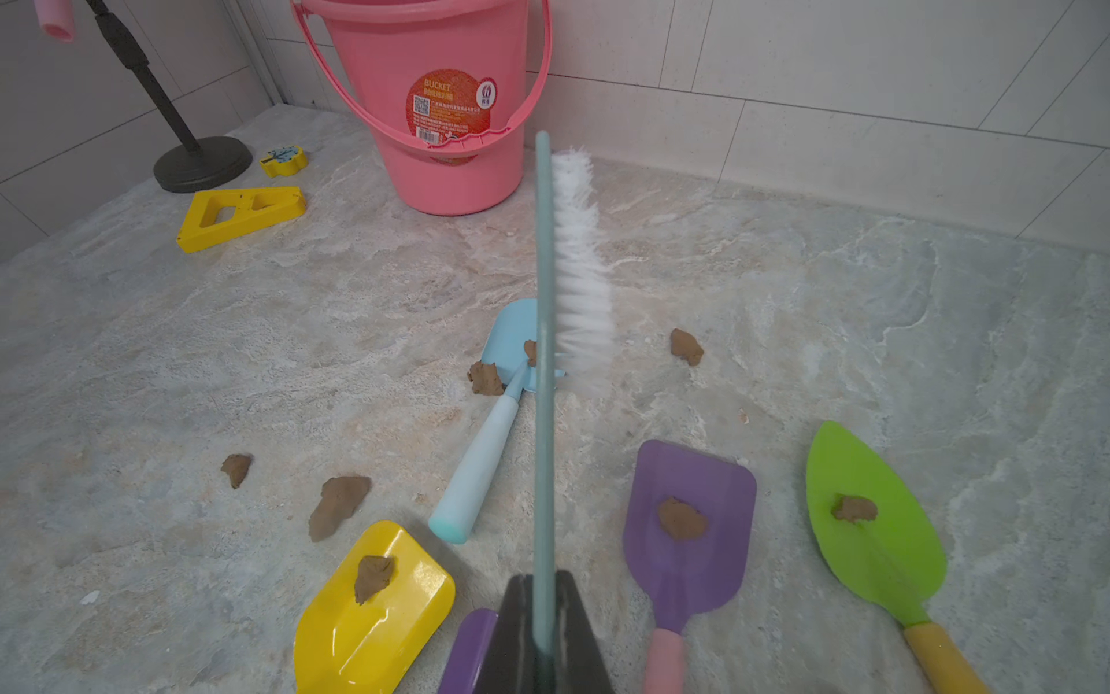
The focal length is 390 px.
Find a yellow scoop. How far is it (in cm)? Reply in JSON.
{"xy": [356, 646], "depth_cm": 21.3}
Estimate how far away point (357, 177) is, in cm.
51.4
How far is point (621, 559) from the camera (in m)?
0.243
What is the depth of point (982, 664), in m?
0.209
